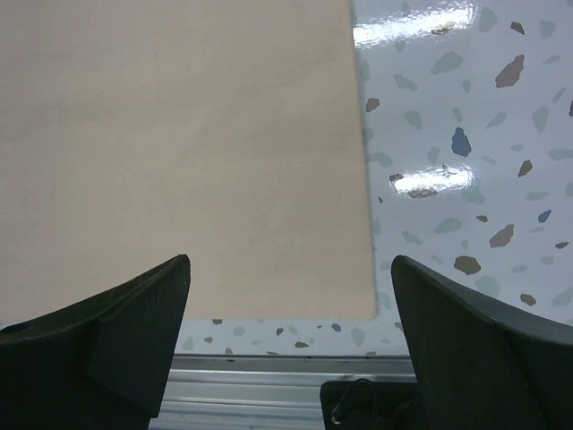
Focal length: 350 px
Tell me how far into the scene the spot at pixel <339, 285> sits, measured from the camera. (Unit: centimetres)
31.1
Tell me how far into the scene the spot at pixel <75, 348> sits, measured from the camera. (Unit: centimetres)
7.1
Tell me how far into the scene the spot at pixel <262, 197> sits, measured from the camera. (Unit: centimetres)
29.5
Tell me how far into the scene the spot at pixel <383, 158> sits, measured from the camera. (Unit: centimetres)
26.8
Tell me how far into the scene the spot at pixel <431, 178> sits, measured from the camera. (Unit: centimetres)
26.7
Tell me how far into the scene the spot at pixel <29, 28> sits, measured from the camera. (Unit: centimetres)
28.1
